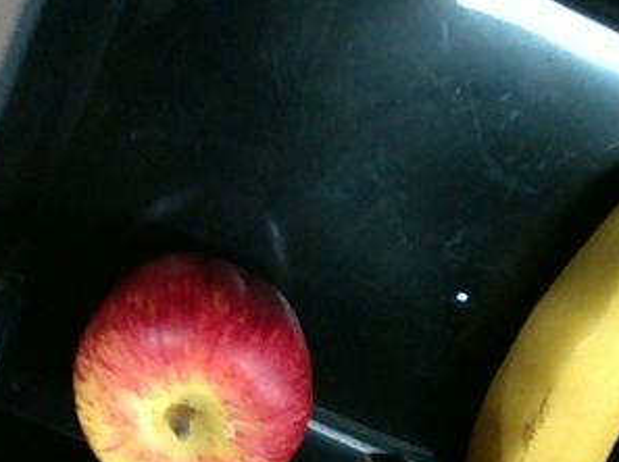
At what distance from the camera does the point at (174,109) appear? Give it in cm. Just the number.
26.7
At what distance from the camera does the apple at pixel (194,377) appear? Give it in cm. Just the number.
22.8
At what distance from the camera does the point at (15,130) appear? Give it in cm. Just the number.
18.6
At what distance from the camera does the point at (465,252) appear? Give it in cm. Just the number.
29.5
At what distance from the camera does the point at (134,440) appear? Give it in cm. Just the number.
23.4
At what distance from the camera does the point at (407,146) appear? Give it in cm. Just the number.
28.0
